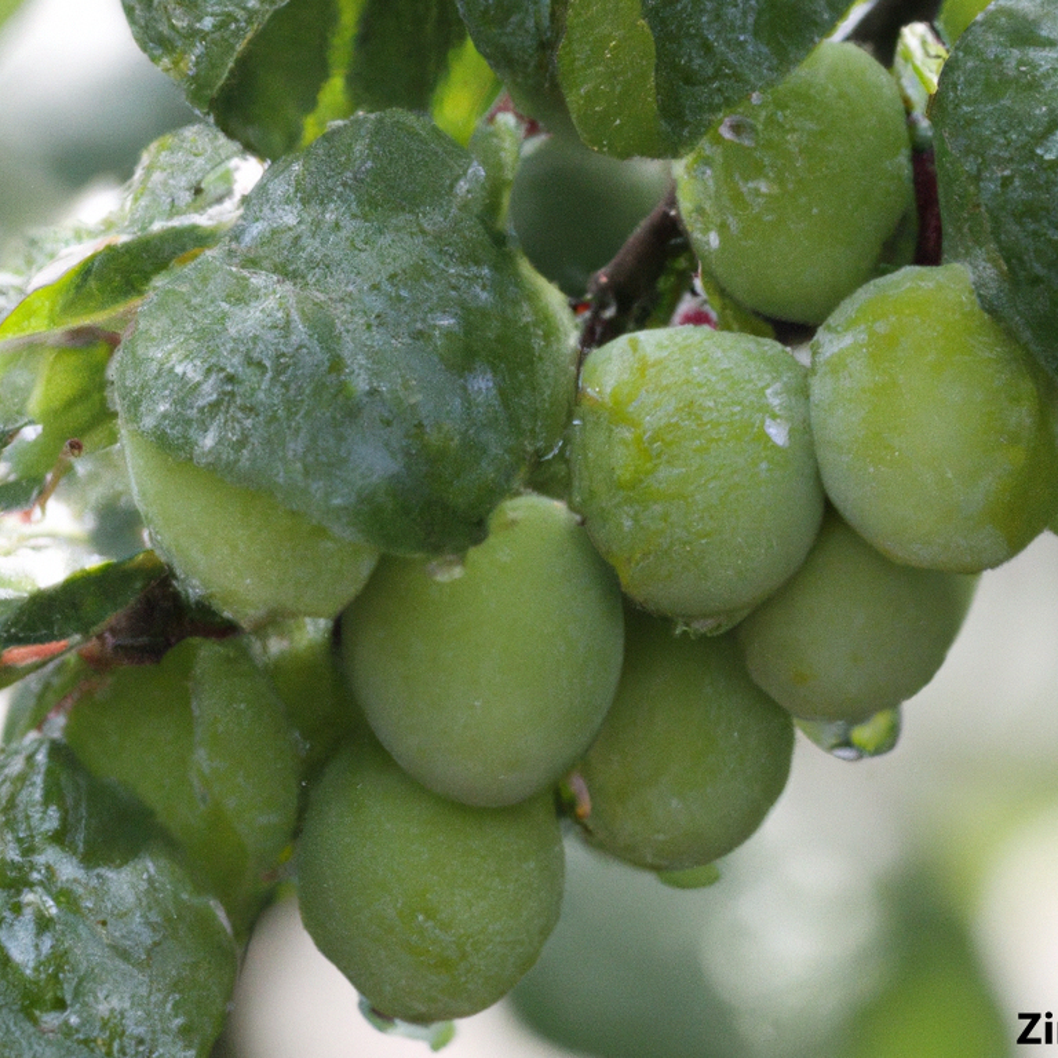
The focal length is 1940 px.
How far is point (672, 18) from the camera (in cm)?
18.8
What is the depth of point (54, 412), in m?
0.23
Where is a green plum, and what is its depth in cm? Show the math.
Location: (489, 656)
Edge pixels: (408, 769), (580, 526)
Size in pixels = √((580 - 408)² + (769 - 526)²) = 298 px
True size ≈ 3.3 cm
Distance = focal length · true size / size in pixels = 1940 · 3.3 / 298 = 21.5 cm
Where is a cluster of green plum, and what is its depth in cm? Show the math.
Location: (588, 587)
Edge pixels: (179, 834), (969, 284)
Size in pixels = √((969 - 179)² + (834 - 284)²) = 963 px
True size ≈ 10.8 cm
Distance = focal length · true size / size in pixels = 1940 · 10.8 / 963 = 21.8 cm
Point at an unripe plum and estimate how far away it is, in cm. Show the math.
Location: (940, 424)
Edge pixels: (856, 295), (1021, 546)
Size in pixels = √((1021 - 856)² + (546 - 295)²) = 300 px
True size ≈ 3.2 cm
Distance = focal length · true size / size in pixels = 1940 · 3.2 / 300 = 20.7 cm
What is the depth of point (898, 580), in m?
0.23
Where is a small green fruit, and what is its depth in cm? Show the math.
Location: (423, 889)
Edge pixels: (307, 810), (533, 959)
Size in pixels = √((533 - 307)² + (959 - 810)²) = 271 px
True size ≈ 3.2 cm
Distance = focal length · true size / size in pixels = 1940 · 3.2 / 271 = 22.9 cm
